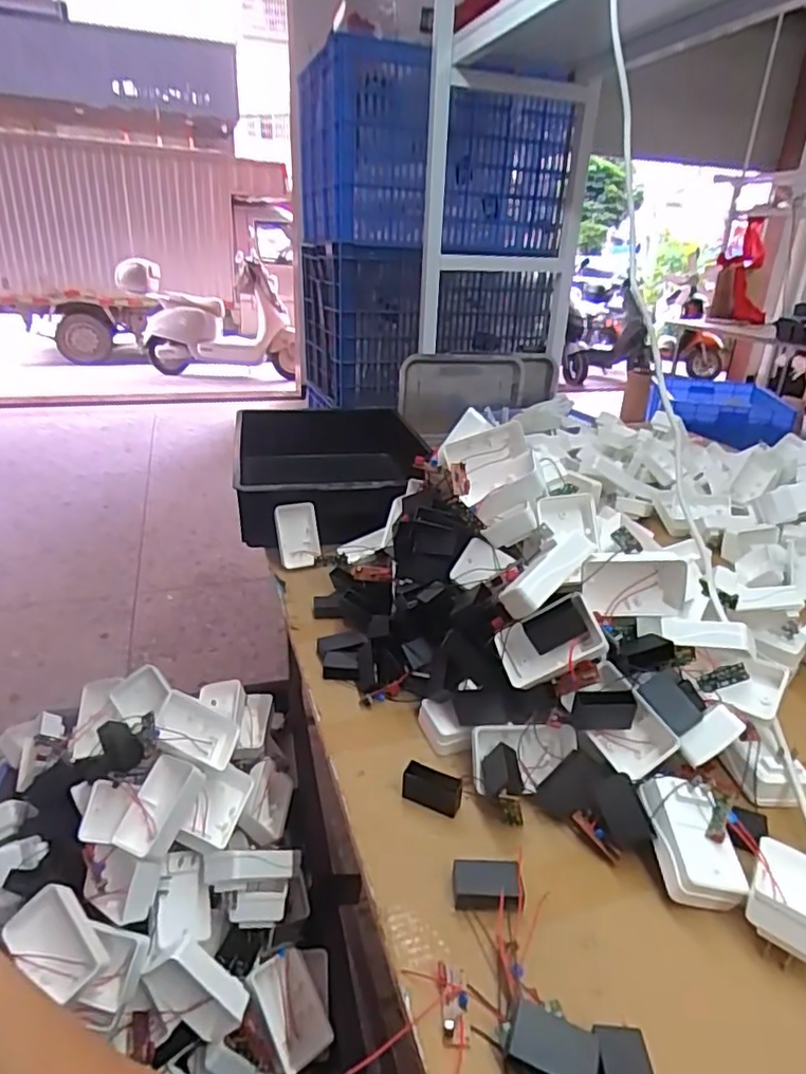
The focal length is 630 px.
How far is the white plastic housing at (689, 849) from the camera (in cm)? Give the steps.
Endpoints: (665, 776), (716, 911)
Physical size ≈ 10.9 cm
Size in pixels = √((716 - 665)² + (911 - 776)²) = 144 px
Depth = focal length · physical size / size in pixels = 630 · 10.9 / 144 = 47.7 cm
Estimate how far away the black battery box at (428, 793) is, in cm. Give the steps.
Endpoints: (402, 778), (461, 802)
Physical size ≈ 5.4 cm
Size in pixels = √((461 - 402)² + (802 - 778)²) = 64 px
Depth = focal length · physical size / size in pixels = 630 · 5.4 / 64 = 53.2 cm
